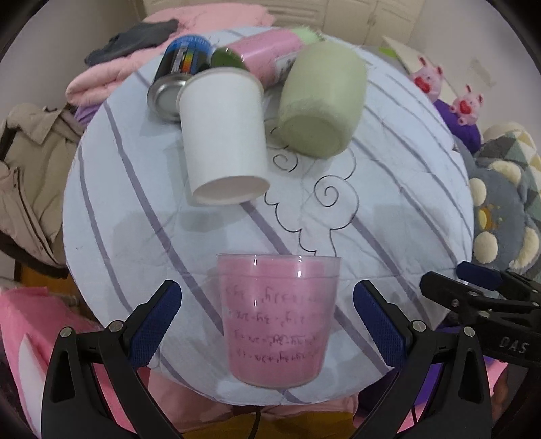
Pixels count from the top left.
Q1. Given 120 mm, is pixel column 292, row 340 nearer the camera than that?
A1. Yes

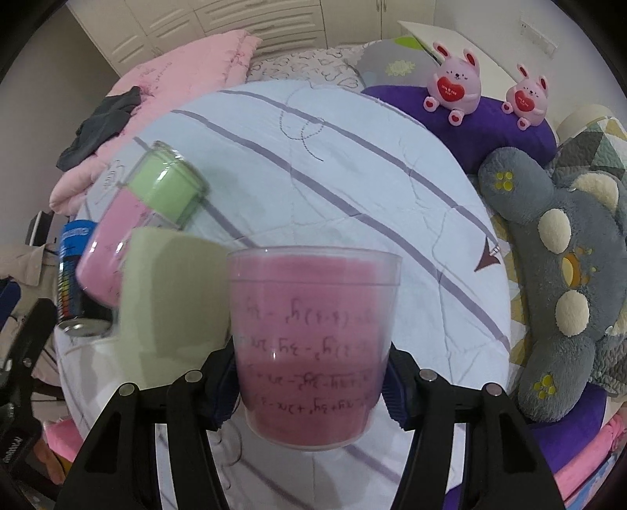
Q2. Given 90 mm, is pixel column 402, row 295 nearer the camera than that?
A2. No

